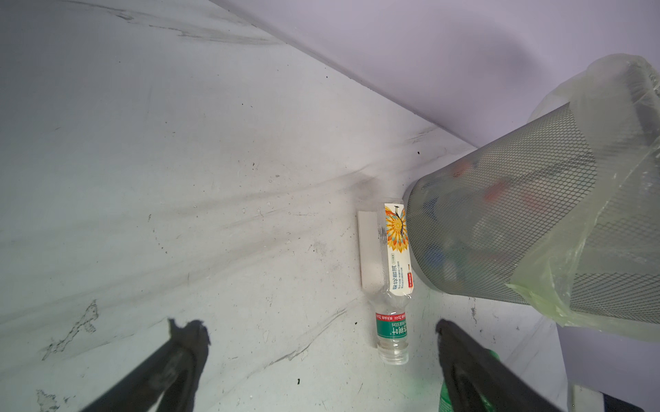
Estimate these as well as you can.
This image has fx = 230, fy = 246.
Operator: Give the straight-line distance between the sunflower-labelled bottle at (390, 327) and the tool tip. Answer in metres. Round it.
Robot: Approx. 0.25 m.
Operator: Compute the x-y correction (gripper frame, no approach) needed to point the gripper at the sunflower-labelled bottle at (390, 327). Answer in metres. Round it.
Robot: 0.09 m right, 0.18 m down.
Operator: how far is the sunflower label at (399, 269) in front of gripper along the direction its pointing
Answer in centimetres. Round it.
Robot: Approx. 17 cm.
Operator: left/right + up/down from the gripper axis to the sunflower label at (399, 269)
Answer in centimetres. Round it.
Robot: 10 cm right, 13 cm down.
